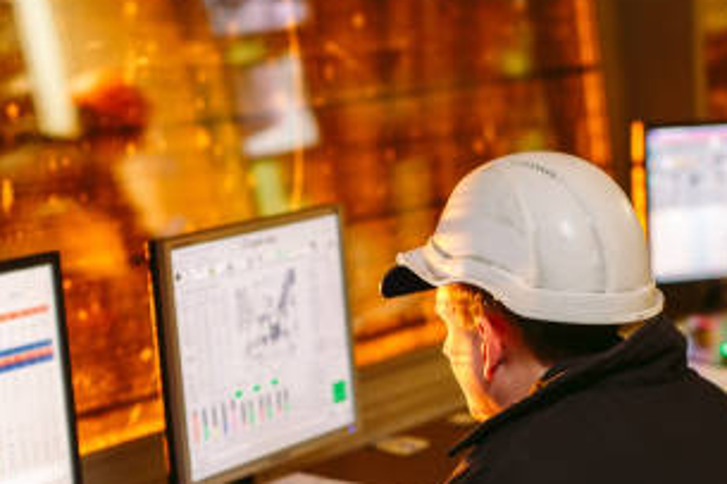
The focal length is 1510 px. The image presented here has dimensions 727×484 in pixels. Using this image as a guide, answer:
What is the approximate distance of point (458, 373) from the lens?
1762mm

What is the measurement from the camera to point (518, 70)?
12.3 feet

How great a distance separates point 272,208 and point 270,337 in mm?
609

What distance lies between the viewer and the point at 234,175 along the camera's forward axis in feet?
9.78

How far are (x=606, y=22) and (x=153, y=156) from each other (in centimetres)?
167

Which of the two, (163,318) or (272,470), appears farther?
(272,470)

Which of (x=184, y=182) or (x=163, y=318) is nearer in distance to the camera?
(x=163, y=318)

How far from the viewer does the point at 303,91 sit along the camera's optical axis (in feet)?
10.3

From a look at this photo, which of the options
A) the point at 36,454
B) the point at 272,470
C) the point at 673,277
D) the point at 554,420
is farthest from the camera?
the point at 673,277

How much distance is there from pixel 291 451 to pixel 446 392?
777mm

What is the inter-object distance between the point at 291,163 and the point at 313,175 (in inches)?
2.7

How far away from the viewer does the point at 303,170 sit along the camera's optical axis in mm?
3131

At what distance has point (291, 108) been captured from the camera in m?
3.10

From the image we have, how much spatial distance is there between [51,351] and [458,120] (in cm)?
160

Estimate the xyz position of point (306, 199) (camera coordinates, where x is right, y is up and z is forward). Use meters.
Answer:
(-0.12, 0.09, 3.14)

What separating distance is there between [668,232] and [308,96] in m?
0.96

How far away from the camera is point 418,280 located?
1.80 meters

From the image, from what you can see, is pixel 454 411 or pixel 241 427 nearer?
pixel 241 427

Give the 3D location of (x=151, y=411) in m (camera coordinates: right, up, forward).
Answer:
(-0.39, -0.31, 2.81)

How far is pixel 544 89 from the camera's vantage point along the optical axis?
3.86 m

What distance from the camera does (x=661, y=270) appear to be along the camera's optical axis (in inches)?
139

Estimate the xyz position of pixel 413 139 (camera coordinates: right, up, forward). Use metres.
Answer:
(0.11, 0.23, 3.42)

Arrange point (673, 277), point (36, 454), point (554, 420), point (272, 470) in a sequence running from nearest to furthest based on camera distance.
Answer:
point (554, 420) → point (36, 454) → point (272, 470) → point (673, 277)
